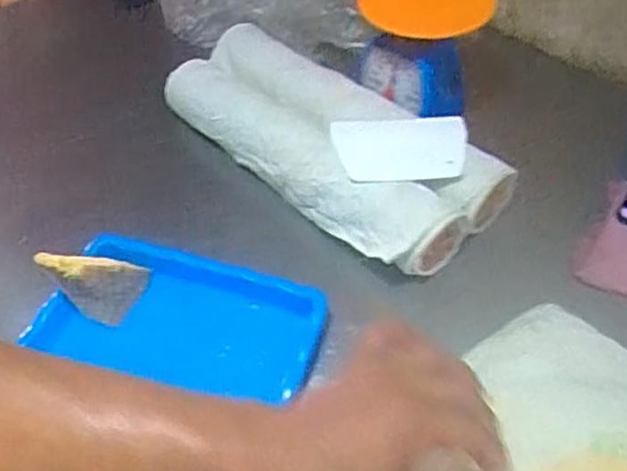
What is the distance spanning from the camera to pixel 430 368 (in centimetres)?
38.0

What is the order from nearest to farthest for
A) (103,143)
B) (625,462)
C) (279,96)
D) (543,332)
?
(625,462)
(543,332)
(279,96)
(103,143)

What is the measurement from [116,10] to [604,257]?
86.8 cm

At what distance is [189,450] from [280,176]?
459 millimetres

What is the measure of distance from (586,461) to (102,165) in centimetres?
79.9

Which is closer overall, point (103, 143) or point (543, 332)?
point (543, 332)

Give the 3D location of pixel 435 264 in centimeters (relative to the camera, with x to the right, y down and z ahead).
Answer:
(13.1, 3.1, 69.5)

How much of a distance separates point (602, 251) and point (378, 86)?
325 mm

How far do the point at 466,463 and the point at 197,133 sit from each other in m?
0.653

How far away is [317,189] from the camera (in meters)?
0.731

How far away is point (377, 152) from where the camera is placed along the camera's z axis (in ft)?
2.369

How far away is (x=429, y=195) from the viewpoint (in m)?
0.674

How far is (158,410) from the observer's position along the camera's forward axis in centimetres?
36.6

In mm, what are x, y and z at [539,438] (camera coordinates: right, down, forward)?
(199, 179, 570)

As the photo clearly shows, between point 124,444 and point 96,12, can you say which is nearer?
point 124,444

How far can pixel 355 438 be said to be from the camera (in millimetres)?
342

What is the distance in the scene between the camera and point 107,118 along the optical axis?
1024mm

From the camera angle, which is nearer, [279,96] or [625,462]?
[625,462]

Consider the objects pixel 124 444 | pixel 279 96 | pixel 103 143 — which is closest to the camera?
pixel 124 444

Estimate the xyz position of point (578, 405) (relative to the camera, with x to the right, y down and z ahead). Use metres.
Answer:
(0.242, 0.155, 0.589)

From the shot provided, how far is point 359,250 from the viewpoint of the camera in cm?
69.1

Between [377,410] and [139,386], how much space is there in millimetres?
140

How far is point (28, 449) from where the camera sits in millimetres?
341
